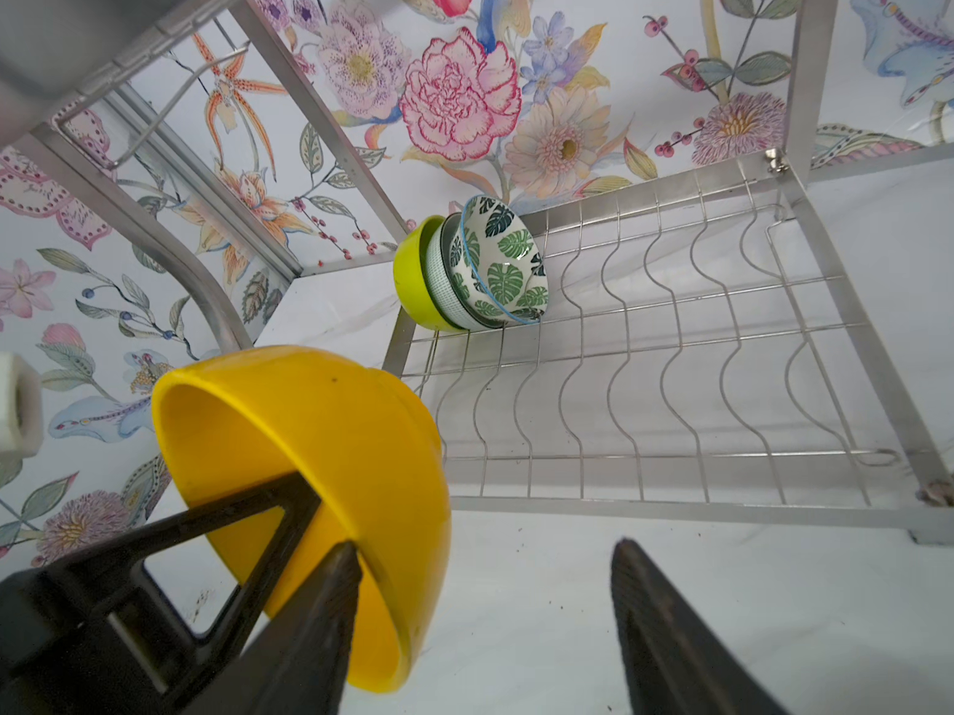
Increasing the gripper's distance from the lime-yellow bowl located at (416, 298) requires a lateral move to the right.
The answer for where the lime-yellow bowl located at (416, 298) is vertically in the image relative to the orange-yellow plastic bowl located at (259, 414) is up.
For the orange-yellow plastic bowl located at (259, 414) to line up with the gripper, a person would need to move it in this view to the right.
Compared with the lime-yellow bowl located at (416, 298), the orange-yellow plastic bowl located at (259, 414) is, in distance from the camera, closer.
